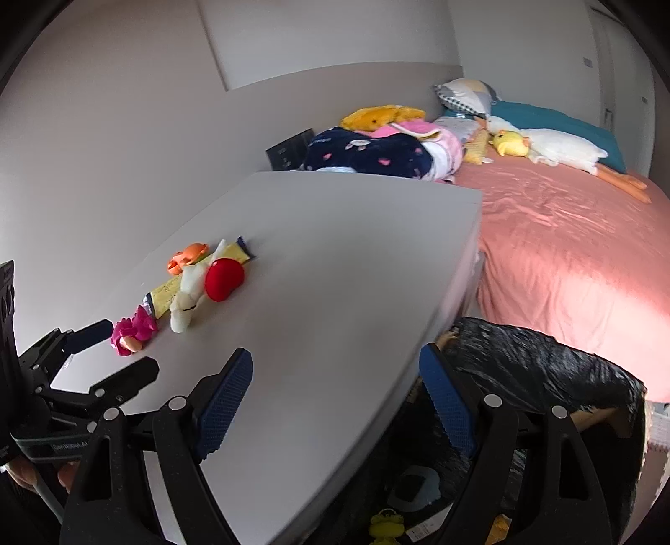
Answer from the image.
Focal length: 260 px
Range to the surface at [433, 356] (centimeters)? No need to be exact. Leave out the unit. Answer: 10
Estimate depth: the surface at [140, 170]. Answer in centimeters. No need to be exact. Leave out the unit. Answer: 34
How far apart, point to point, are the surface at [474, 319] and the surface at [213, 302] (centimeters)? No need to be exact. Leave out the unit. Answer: 29
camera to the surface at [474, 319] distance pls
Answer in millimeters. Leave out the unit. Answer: 261
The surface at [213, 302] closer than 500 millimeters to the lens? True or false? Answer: True.
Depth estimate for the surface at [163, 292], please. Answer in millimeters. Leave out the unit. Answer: 260
